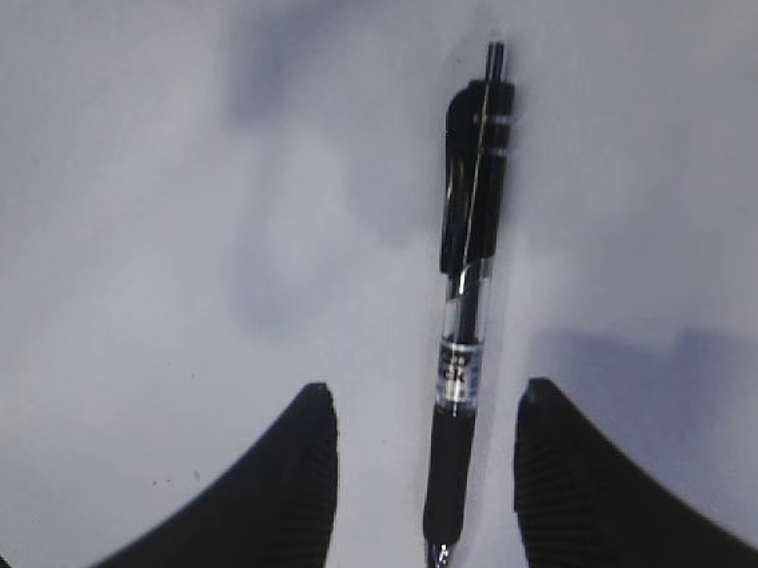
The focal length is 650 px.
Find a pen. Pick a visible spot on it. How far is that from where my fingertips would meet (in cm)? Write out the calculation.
Where the fingertips would meet: at (420, 399), depth ≈ 12.1 cm
Pen: at (479, 111), depth ≈ 16.0 cm
Forward = object depth - fingertip depth = 16.0 - 12.1 = 3.9 cm
Right of the fingertips ≈ 1.4 cm
Down from the fingertips ≈ -6.2 cm
Distance = √(forward² + right² + down²) = √(3.9² + 1.4² + (-6.2)²) = 7.5 cm
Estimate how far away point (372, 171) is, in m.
0.176
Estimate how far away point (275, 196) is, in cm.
18.1
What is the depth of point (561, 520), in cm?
8.8
